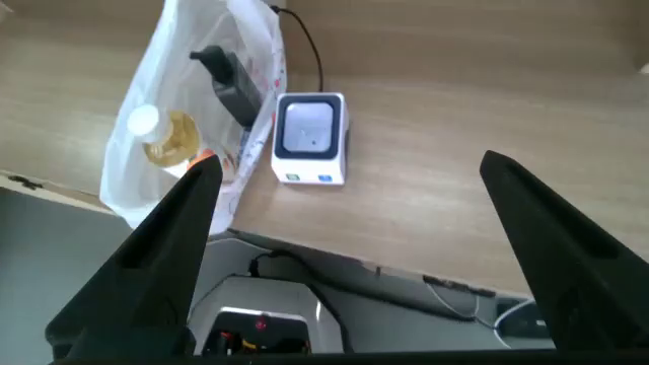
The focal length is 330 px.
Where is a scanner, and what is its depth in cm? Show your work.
Pixel: (308, 137)
Edges: (306, 184), (312, 93)
Size in pixels = √((312 - 306)² + (184 - 93)²) = 91 px
Physical size ≈ 12.3 cm
Depth = focal length · physical size / size in pixels = 330 · 12.3 / 91 = 44.6 cm
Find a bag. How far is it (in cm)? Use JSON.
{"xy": [166, 61], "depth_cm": 42.5}
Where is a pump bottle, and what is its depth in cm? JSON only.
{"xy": [232, 82], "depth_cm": 43.8}
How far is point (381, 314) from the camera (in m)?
1.075
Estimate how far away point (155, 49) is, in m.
0.427
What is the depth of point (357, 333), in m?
1.074
